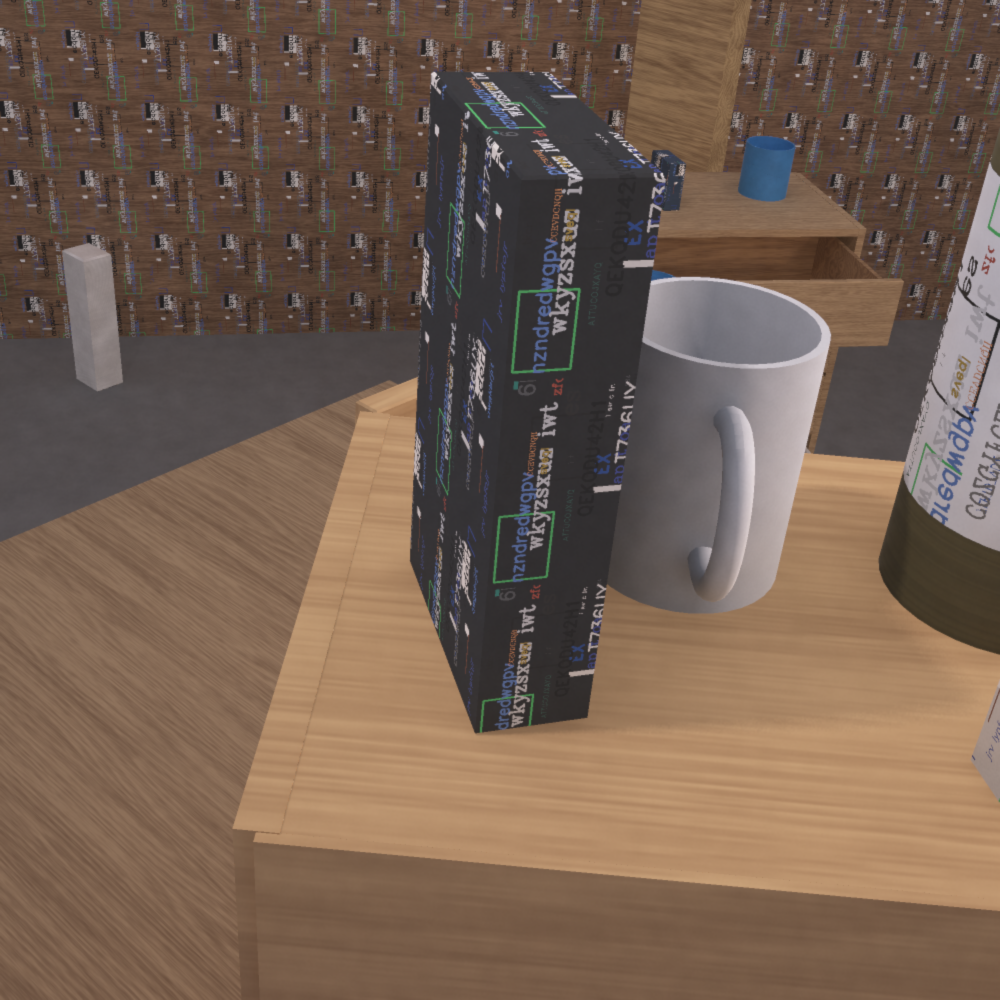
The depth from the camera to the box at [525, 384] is 33.3 centimeters.
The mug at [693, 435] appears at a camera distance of 42.0 centimeters.
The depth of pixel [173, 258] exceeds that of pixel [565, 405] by 278.1 centimeters.
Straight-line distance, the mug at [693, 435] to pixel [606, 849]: 13.6 centimeters.
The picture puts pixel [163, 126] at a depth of 294.9 centimeters.
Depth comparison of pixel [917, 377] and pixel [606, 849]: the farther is pixel [917, 377].
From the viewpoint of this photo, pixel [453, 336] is 37.8 centimeters away.
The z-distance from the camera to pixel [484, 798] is 37.4 centimeters.
